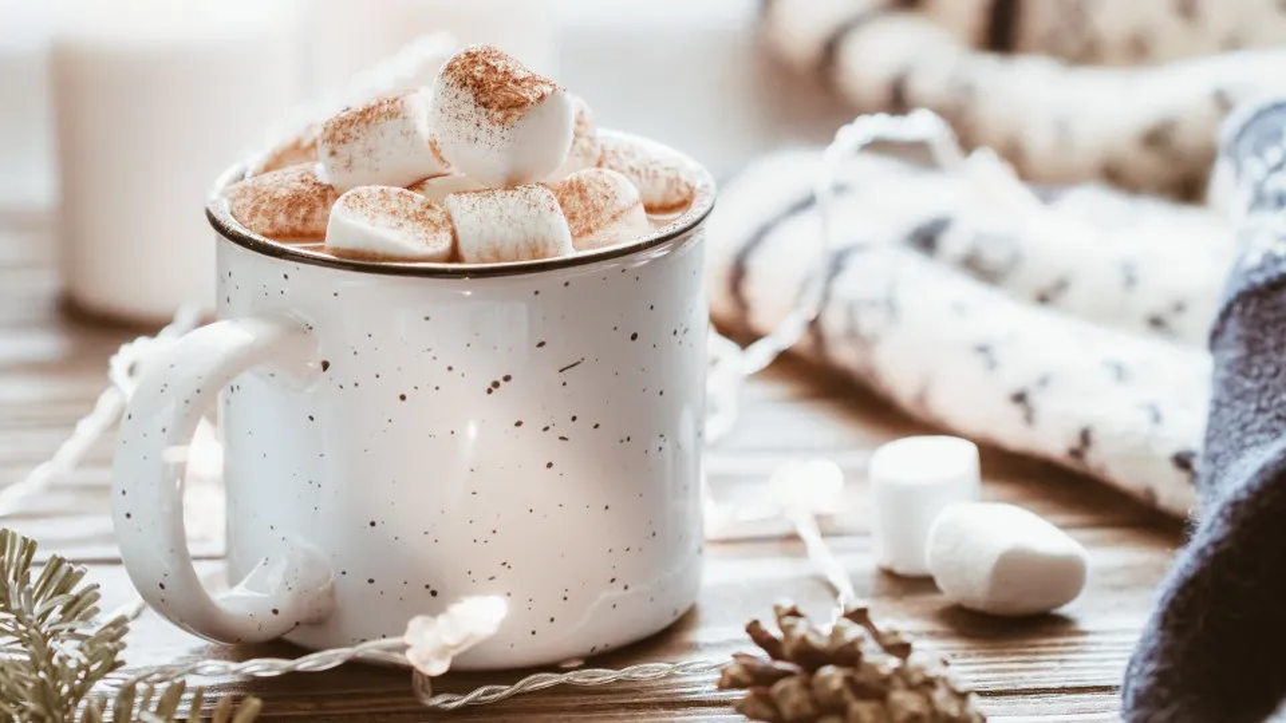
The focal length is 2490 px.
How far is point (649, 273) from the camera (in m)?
0.444
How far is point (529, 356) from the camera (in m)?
0.434
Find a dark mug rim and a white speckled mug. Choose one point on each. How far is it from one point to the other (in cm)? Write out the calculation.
Dark mug rim: pixel (462, 271), depth ~ 42.5 cm
White speckled mug: pixel (434, 445), depth ~ 43.6 cm
Offset in the image plane ~ 3.1 cm
Depth offset = 43.6 - 42.5 = 1.1 cm
Distance = sqrt(offset in the image plane**2 + depth offset**2) = sqrt(3.1**2 + 1.1**2) = 3.3 cm
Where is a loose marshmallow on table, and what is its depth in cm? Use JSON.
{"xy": [1004, 560], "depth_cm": 46.8}
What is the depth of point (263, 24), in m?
0.650
